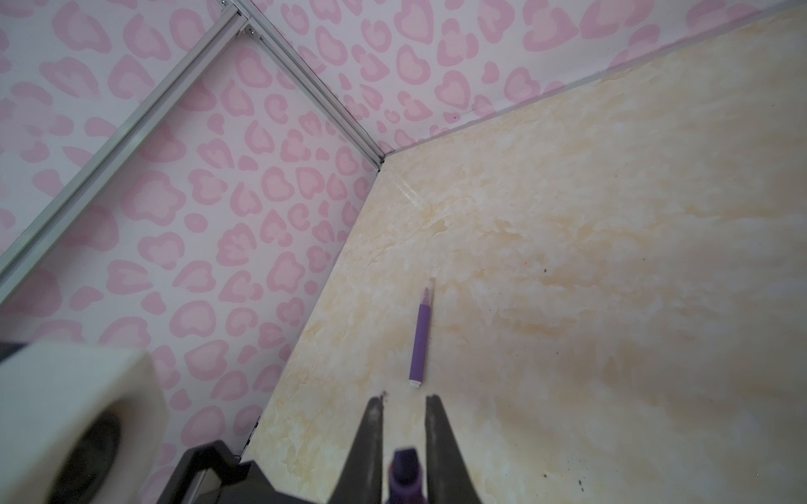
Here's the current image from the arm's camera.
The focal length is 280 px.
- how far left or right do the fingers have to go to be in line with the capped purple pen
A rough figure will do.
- Around 3cm right.
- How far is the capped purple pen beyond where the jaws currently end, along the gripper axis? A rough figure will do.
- About 21cm, forward only.
